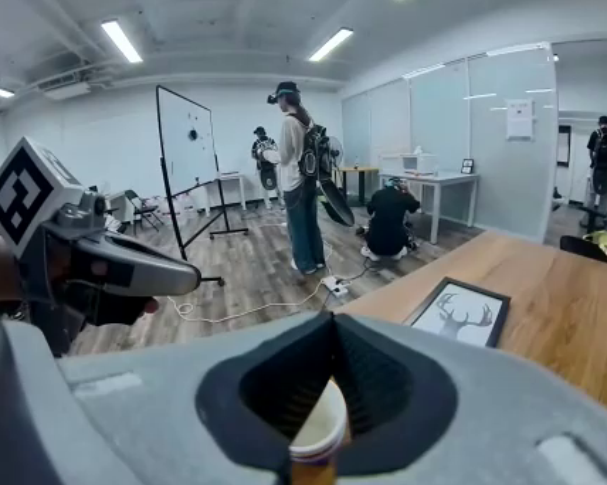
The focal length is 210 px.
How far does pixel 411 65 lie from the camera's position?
250.4 cm

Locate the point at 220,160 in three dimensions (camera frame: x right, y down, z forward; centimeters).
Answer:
(-180.1, -168.0, 425.5)

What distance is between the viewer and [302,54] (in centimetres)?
350.4

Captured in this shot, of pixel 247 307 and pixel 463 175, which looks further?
pixel 463 175

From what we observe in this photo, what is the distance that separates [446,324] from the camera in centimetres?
32.4

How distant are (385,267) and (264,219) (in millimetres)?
2386

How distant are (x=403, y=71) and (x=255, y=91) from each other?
3087 mm

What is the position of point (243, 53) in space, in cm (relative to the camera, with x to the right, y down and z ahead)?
(-126.6, -349.8, 309.4)

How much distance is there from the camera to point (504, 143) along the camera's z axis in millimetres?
1766

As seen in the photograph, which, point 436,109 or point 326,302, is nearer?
point 326,302

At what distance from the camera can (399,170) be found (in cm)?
267.1

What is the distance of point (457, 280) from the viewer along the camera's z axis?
0.416 m

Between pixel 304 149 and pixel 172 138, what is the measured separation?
1.141 m

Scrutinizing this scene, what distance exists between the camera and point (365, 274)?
6.238 ft

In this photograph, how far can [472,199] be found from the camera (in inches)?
92.99

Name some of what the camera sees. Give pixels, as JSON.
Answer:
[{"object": "cup", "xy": [319, 431]}]

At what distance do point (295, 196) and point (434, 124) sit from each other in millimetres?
2650
